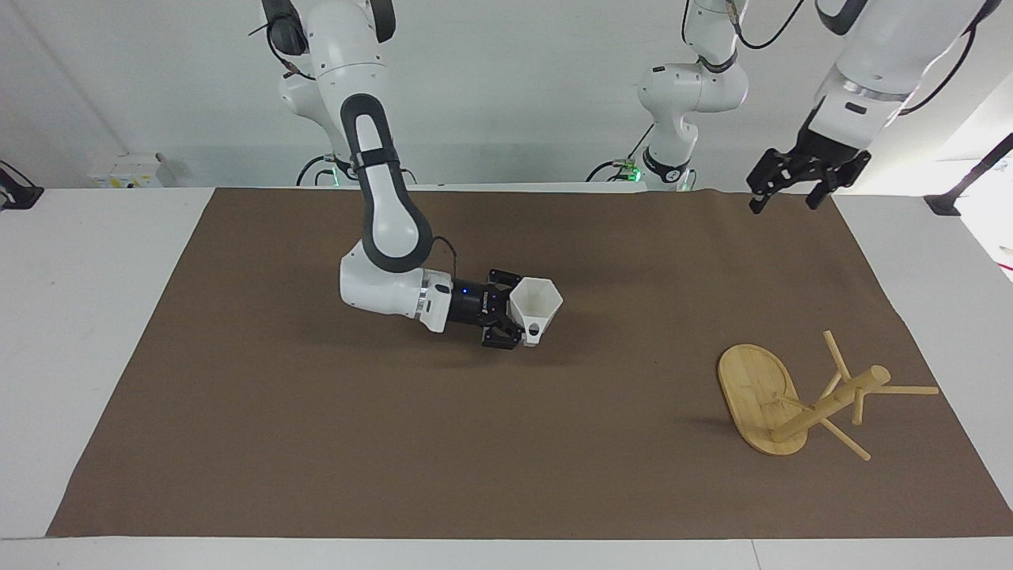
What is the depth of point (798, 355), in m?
0.986
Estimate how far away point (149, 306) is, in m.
1.024
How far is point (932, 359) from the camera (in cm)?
99.2
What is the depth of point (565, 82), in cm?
168.6
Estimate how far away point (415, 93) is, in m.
1.698
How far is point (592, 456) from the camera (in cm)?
85.9
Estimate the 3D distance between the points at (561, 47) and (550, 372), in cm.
113.4
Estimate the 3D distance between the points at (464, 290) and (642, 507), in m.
0.466
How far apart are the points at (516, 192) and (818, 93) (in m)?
0.772
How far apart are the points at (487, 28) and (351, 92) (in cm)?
99.3
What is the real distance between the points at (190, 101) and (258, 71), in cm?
29.2
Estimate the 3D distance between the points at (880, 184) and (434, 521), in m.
2.345
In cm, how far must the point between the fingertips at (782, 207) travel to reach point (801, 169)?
8.9
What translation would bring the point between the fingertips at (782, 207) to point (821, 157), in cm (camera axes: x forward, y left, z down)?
-11.4, 1.5, -4.3
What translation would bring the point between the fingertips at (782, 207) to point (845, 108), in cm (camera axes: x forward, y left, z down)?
-18.5, 3.6, -7.8
